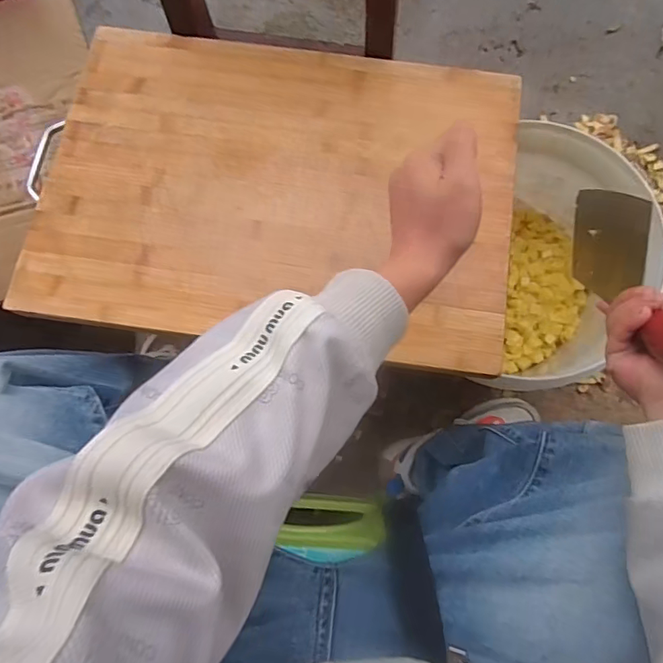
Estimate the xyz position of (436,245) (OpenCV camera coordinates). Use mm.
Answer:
(71, -58, 302)

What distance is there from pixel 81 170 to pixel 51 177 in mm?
31

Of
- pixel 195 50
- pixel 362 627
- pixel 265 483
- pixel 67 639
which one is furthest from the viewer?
pixel 195 50

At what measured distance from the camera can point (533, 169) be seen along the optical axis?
633 mm

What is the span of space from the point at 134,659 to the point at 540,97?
1.000m

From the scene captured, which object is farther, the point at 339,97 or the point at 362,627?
the point at 339,97

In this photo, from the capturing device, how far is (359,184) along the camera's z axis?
479 mm

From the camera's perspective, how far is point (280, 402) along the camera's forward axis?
26.1cm

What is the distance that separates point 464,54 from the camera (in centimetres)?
87.8

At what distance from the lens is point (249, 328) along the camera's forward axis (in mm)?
282

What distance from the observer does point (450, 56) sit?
2.904 feet

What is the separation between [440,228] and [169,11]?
447mm

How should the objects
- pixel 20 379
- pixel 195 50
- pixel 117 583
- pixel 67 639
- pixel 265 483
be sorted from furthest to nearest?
pixel 195 50
pixel 20 379
pixel 265 483
pixel 117 583
pixel 67 639

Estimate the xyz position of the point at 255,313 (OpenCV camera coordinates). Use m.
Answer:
(-0.044, -0.012, 0.286)

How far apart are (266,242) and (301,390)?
0.256m

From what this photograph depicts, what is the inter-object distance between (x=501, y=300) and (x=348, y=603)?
29.6 cm

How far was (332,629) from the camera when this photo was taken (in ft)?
1.168

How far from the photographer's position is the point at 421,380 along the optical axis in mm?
778

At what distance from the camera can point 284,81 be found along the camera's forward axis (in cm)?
52.4

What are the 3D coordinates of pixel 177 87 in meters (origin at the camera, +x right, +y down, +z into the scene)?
(-0.170, -0.276, 0.529)

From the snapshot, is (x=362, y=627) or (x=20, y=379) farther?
(x=20, y=379)

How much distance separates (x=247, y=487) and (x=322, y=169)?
13.94 inches
